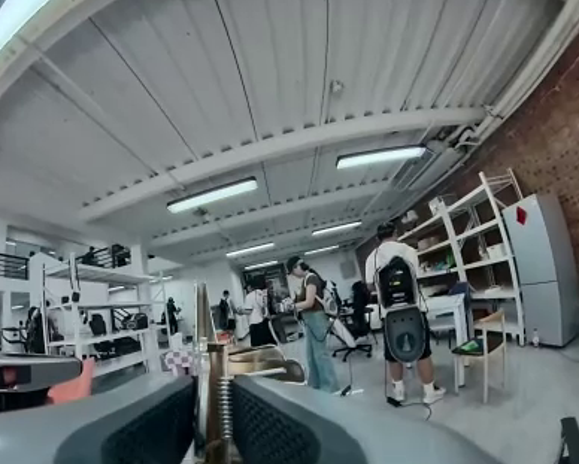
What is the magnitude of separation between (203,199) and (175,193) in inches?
25.68

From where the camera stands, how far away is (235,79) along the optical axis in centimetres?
169.7

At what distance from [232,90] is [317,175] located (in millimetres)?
2143

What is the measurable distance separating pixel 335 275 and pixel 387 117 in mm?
4200

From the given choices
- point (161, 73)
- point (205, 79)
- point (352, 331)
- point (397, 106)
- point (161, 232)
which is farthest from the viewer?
point (161, 232)

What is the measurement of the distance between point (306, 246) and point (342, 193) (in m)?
1.703

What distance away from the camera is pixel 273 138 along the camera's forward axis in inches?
99.07

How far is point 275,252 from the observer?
5450mm

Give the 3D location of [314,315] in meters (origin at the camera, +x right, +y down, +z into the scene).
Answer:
(0.284, 0.858, 2.312)

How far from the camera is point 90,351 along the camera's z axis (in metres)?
3.394

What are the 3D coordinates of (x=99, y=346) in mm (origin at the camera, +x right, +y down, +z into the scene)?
(-4042, 2507, 3312)

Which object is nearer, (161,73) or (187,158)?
(161,73)

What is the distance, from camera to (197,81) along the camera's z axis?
1.572 m

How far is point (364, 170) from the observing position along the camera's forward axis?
13.015 ft

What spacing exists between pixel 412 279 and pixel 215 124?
2.235 meters

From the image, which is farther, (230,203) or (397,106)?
(230,203)

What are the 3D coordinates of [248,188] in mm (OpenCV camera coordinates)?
(-475, -529, 2699)

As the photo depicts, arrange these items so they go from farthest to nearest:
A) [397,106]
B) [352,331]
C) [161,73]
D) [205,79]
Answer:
[352,331] → [397,106] → [205,79] → [161,73]

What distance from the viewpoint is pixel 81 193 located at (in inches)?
81.27

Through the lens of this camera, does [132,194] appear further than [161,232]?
No

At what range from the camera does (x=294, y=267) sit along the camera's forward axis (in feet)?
8.071

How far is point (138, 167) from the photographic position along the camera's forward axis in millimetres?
2171

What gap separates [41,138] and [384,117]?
3.556 metres
